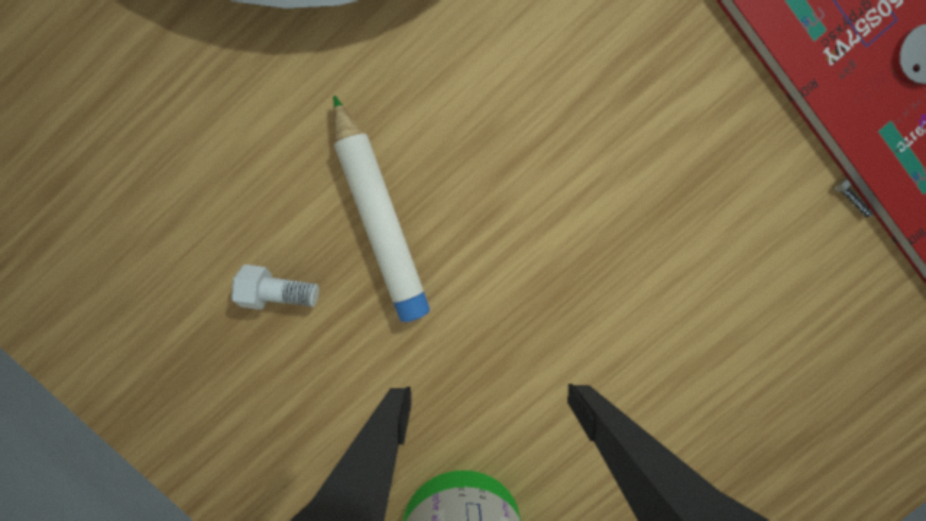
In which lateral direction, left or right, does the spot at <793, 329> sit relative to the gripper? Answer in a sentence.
Relative to the end effector, the spot at <793, 329> falls on the right.
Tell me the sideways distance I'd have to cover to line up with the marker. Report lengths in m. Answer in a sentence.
With respect to the gripper tips, the lateral displacement of the marker is 0.04m left.
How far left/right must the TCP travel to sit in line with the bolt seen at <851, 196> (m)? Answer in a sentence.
The left/right displacement of the bolt seen at <851, 196> relative to the tool tip is 0.20m right.
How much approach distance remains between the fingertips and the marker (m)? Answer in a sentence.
Along where the gripper points, the separation between its tips and the marker is 0.10m.
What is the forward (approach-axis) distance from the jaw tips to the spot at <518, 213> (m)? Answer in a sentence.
Along where the gripper points, the separation between its tips and the spot at <518, 213> is 0.12m.
